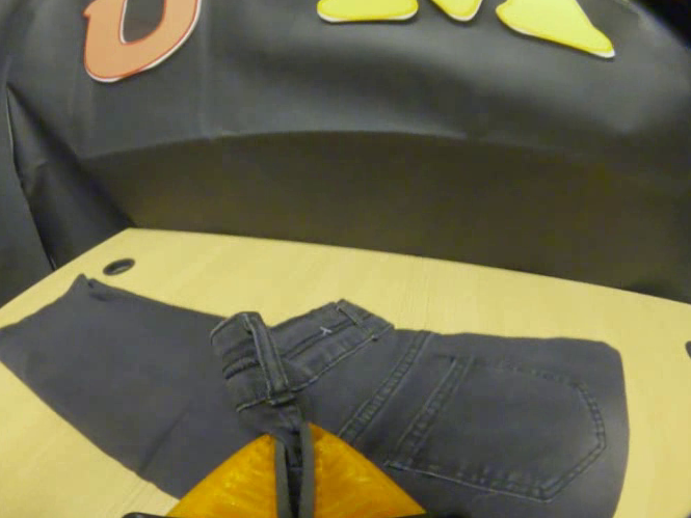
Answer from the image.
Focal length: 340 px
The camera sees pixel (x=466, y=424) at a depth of 196 mm.
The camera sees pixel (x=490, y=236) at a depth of 443 mm.
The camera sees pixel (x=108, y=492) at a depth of 128 mm.
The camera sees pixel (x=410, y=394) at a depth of 224 mm.
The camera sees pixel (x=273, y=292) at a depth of 397 mm.
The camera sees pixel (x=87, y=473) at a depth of 137 mm.
